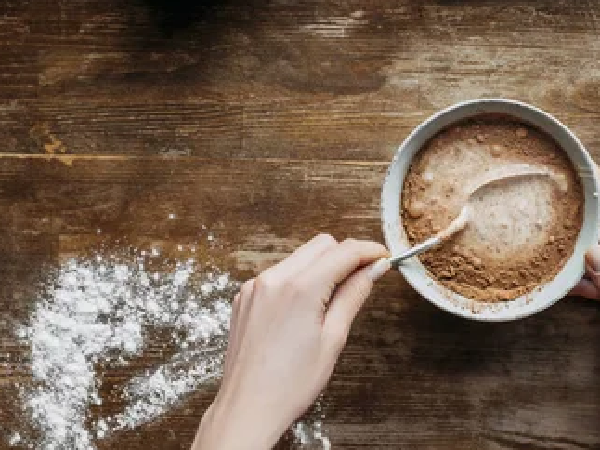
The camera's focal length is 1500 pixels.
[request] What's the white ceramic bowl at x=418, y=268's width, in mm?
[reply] 131 mm
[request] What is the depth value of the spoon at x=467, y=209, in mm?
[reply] 892 mm
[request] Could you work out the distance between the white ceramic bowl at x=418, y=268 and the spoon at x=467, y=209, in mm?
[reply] 45 mm
